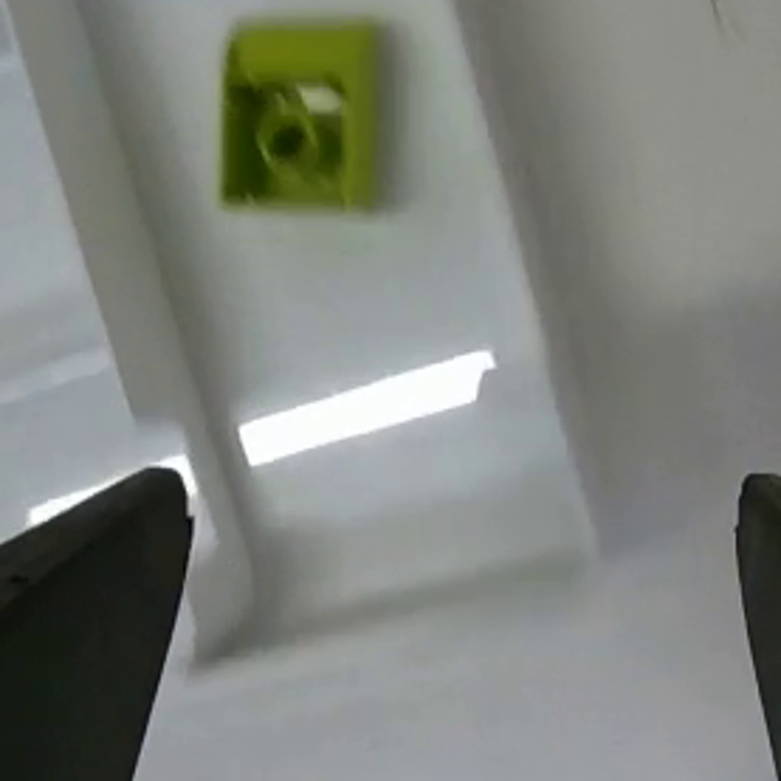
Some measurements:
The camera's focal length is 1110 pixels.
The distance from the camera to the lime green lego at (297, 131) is 25.2 cm.
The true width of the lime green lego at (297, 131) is 3.5 cm.
